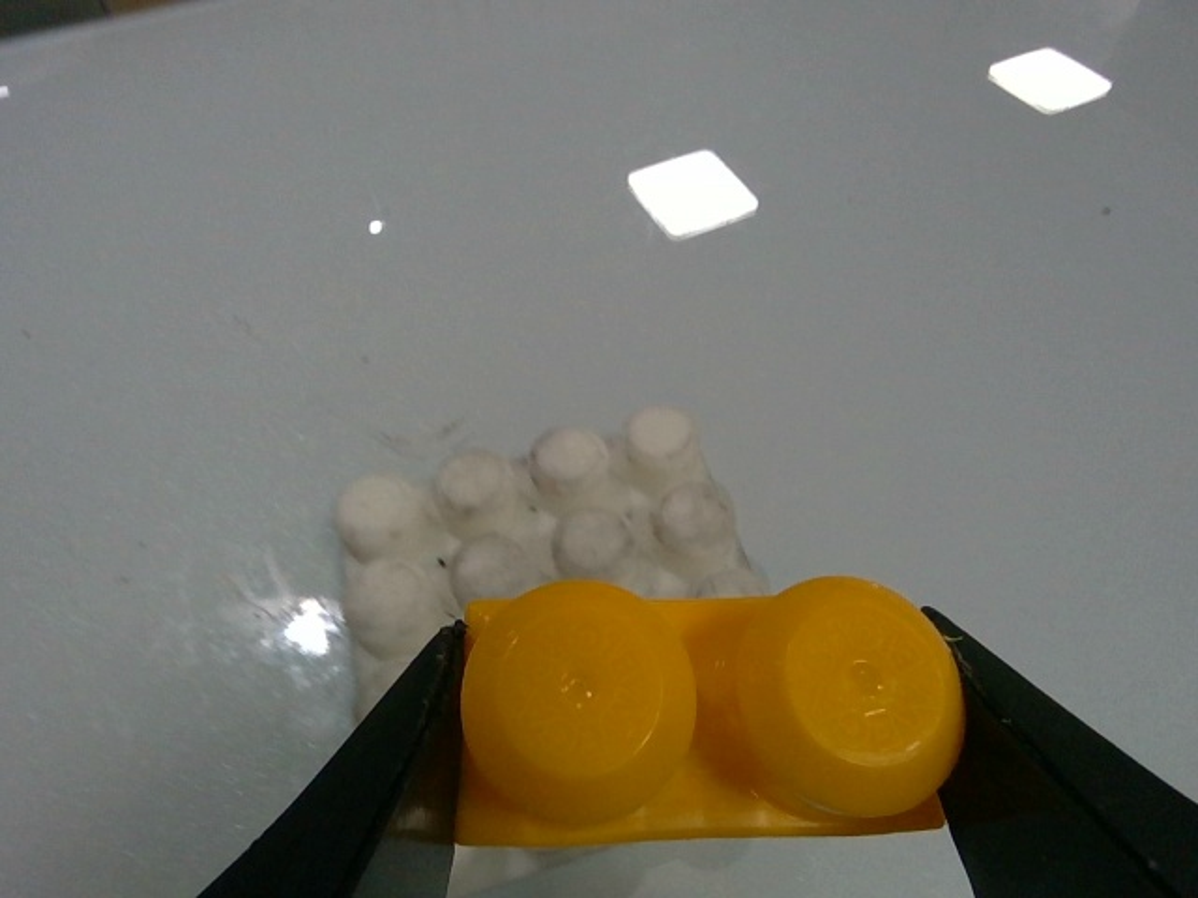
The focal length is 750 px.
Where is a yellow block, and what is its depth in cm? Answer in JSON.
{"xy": [800, 711], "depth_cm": 7.8}
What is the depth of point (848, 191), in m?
0.37
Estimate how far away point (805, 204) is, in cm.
36.2
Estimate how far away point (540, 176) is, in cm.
37.7
